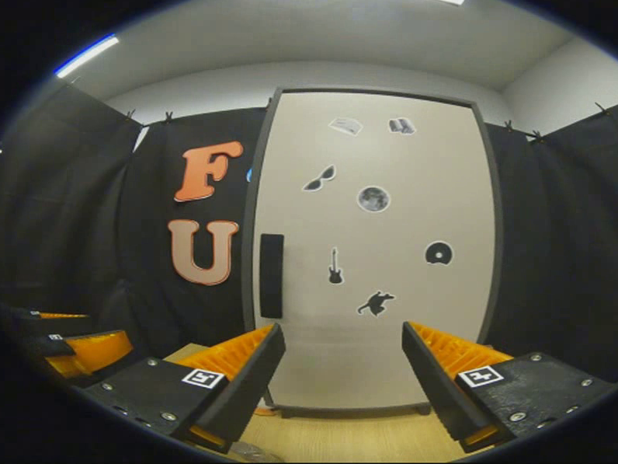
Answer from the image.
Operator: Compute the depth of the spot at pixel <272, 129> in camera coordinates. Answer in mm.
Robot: 358 millimetres
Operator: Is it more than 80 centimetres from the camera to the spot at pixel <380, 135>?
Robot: No
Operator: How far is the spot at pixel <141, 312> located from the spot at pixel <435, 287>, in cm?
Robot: 120.5 centimetres
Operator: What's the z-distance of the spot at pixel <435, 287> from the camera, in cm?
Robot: 30.1 centimetres
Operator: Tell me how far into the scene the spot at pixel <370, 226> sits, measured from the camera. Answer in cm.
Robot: 32.1 centimetres
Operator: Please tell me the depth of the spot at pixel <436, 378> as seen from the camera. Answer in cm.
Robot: 7.6 centimetres
